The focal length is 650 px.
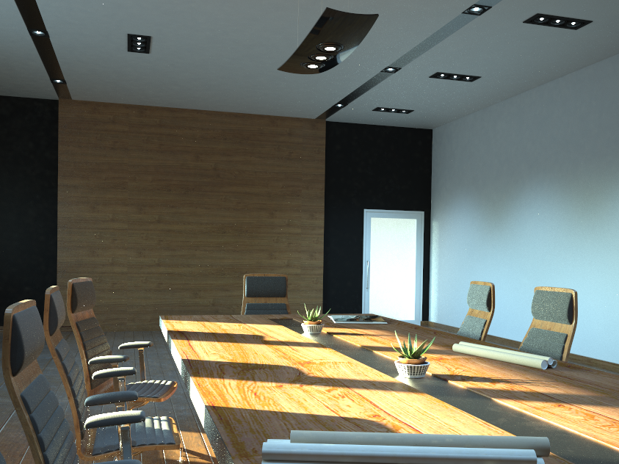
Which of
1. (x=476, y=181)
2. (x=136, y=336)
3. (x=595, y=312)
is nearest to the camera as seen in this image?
(x=595, y=312)

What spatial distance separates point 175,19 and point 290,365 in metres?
5.07

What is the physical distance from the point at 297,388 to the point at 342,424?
523mm

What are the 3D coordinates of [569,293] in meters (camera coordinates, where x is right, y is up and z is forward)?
(1.51, -0.36, 3.74)

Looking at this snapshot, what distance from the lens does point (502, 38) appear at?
7.26 m

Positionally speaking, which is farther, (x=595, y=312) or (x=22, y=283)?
(x=22, y=283)

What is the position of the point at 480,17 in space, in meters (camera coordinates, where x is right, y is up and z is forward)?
(1.72, 2.15, 6.66)

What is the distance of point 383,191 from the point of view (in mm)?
12047

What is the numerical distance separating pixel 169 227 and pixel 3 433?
6.54 m

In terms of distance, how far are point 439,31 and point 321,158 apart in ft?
15.6

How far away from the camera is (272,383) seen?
245cm

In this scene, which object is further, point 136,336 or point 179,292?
point 179,292

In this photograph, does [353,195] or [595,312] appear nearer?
[595,312]

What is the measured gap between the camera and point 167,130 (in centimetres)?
1094

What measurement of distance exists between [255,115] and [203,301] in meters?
3.31

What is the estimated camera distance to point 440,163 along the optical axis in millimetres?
11969

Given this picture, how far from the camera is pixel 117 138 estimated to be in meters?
10.7

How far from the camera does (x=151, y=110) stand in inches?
429

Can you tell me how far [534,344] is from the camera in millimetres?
3932

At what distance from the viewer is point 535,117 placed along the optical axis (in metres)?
9.20

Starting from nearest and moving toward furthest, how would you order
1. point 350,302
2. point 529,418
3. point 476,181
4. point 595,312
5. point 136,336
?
point 529,418 < point 595,312 < point 136,336 < point 476,181 < point 350,302

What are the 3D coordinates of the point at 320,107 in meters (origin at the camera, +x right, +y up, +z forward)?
(0.18, 2.02, 10.75)

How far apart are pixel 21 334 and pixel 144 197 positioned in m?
9.12
